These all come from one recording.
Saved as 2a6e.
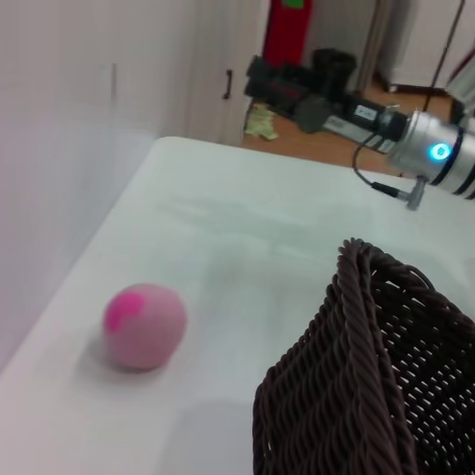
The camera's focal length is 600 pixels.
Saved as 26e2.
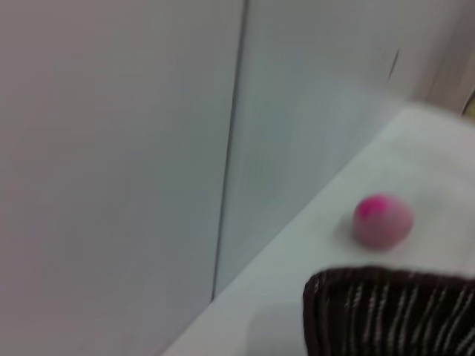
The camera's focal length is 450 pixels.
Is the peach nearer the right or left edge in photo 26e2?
Right.
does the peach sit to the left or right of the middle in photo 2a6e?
Left.
